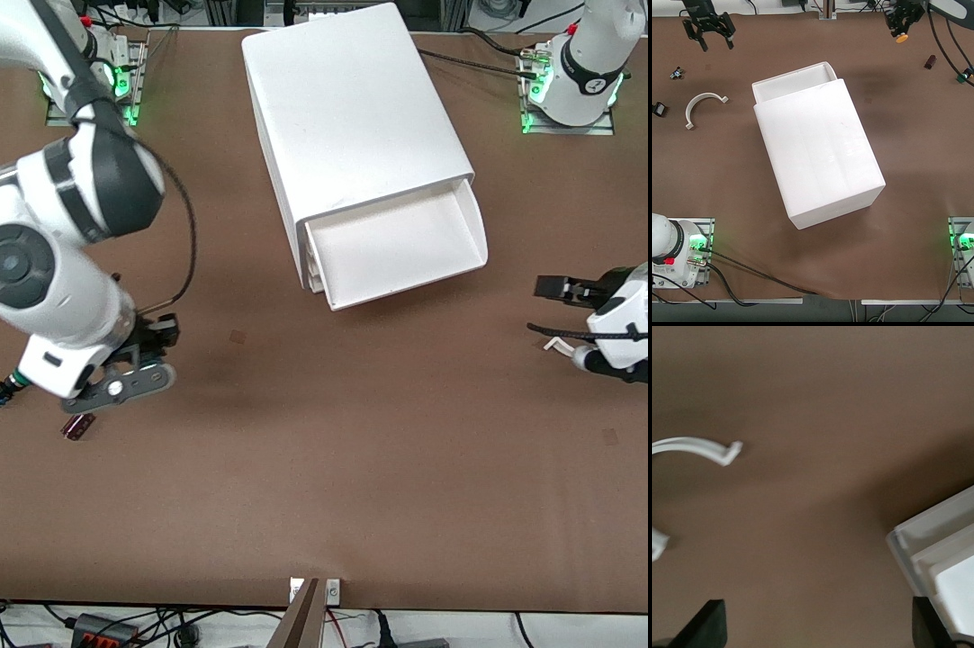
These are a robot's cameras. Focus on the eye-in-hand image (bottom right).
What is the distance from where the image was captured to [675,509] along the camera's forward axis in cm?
43.4

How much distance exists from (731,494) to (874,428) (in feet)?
0.698

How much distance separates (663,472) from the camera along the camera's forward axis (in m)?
0.409

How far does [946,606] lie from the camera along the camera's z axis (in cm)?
30.1

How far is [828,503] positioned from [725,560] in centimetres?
17.6

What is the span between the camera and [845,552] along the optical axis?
510mm

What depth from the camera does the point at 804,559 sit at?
19.87 inches

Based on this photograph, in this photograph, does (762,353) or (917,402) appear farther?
(917,402)

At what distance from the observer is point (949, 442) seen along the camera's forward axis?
44.4 cm

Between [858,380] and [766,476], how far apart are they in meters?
0.172

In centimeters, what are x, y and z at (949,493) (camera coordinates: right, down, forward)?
(21.8, 1.0, 48.5)

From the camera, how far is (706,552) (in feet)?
1.548

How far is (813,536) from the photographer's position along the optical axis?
0.487 metres

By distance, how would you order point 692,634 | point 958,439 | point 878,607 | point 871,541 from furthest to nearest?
point 878,607, point 871,541, point 958,439, point 692,634

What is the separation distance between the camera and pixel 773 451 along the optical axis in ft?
1.363

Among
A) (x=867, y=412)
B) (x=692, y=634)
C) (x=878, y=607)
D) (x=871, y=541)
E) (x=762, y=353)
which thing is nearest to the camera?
(x=692, y=634)

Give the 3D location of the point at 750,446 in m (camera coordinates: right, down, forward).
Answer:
(-0.079, -0.052, 0.408)

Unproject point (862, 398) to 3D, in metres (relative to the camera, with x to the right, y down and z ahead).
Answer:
(0.064, -0.113, 0.399)

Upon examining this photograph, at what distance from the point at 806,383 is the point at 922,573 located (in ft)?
0.957

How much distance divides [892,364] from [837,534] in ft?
0.848

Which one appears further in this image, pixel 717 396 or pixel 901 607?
pixel 901 607

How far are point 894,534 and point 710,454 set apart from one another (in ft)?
0.973

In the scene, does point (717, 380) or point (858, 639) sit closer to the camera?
point (717, 380)
